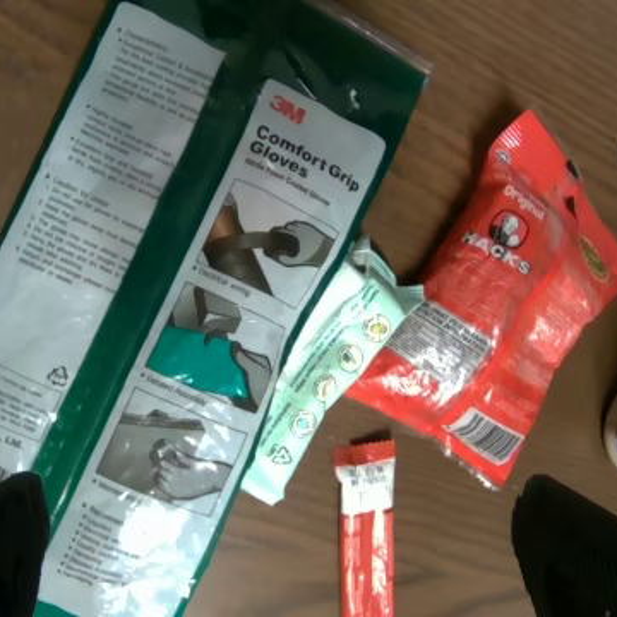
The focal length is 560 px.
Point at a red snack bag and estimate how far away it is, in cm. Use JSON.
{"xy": [525, 275], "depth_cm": 26.2}
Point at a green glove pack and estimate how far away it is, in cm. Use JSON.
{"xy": [240, 100], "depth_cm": 23.3}
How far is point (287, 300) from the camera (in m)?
0.234
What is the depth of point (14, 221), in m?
0.228
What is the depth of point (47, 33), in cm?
23.2
